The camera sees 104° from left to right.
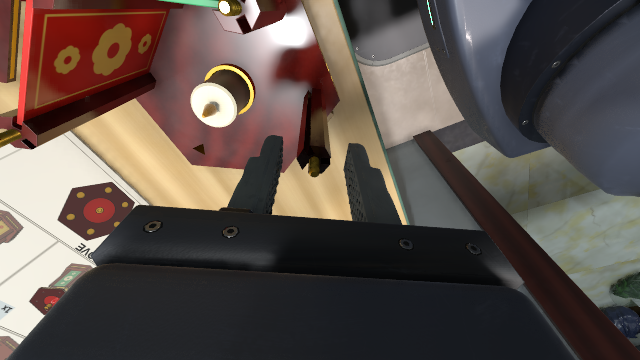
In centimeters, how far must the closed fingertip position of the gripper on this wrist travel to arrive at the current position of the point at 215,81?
11.2

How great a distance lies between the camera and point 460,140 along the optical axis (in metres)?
1.18

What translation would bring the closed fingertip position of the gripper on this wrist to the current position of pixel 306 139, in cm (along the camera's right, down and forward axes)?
(-0.5, -0.9, 0.3)

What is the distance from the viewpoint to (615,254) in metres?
1.68

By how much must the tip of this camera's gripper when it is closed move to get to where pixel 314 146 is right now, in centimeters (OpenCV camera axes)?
(0.0, -0.3, -1.3)

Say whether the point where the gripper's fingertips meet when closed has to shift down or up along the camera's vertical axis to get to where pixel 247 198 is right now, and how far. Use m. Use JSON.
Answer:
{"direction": "down", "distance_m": 0.025}

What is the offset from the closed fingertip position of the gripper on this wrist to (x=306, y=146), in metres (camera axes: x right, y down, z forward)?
(-0.005, -0.004, -0.004)

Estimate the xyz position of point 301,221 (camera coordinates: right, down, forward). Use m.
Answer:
(-0.006, 0.013, 0.077)

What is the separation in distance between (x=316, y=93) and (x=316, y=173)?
12.9cm

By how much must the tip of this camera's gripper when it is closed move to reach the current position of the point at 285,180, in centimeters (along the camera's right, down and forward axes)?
(-4.6, 1.8, 20.0)

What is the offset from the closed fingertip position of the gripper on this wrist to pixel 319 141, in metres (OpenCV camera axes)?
(0.003, -0.006, -0.007)

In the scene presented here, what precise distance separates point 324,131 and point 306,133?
1.2 centimetres

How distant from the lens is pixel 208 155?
11.81 inches

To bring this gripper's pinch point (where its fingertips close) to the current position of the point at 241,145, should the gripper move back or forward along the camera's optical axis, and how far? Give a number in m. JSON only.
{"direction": "forward", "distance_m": 0.130}

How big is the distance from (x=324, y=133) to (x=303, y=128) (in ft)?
0.07

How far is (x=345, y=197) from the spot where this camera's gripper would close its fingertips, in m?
0.23

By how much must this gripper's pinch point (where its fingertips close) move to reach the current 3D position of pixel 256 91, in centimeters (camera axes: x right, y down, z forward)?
(-6.2, -7.4, 9.6)

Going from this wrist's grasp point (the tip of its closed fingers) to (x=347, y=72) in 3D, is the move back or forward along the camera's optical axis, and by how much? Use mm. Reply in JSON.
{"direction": "forward", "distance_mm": 119}

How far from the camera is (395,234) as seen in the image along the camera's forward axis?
0.251 feet

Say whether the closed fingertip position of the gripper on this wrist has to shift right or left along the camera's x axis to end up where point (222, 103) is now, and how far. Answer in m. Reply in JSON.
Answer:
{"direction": "left", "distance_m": 0.077}
